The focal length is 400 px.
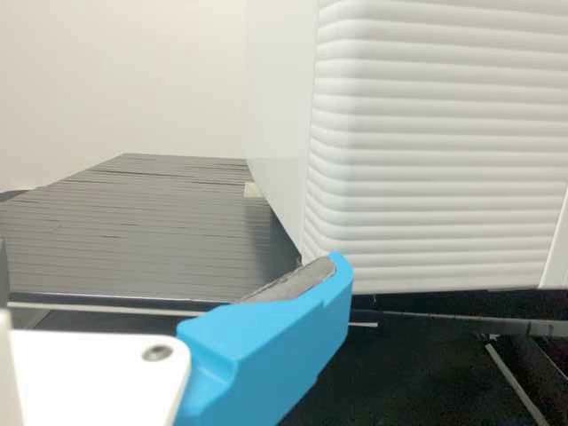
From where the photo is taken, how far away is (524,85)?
0.188 m

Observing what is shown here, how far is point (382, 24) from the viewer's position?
177 millimetres

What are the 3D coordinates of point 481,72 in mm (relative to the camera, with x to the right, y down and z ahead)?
(91, -64, 185)

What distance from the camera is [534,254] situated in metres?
0.220

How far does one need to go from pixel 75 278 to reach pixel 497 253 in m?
0.305

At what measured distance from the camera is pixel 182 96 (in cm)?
84.4

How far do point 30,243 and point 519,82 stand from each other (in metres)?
0.415

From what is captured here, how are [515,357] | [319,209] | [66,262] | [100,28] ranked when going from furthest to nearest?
[100,28]
[515,357]
[66,262]
[319,209]

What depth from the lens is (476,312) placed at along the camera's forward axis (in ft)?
0.960

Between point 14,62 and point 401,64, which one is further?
point 14,62

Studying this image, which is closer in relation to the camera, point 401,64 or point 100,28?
point 401,64

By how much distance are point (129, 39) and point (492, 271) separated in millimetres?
824

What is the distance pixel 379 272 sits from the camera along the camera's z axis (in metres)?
0.216

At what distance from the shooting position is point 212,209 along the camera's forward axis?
518 mm

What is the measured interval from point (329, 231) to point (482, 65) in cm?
10.5

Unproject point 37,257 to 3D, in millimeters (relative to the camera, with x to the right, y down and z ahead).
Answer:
(-219, 41, 358)

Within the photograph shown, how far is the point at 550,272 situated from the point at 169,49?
0.792 meters

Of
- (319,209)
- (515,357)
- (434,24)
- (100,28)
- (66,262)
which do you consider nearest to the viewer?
(434,24)

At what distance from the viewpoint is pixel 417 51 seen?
7.11 inches

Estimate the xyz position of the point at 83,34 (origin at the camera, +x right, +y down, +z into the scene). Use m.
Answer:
(-0.404, -0.359, 0.812)

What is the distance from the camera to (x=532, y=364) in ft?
1.356

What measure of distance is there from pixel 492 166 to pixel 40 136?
93.9 centimetres
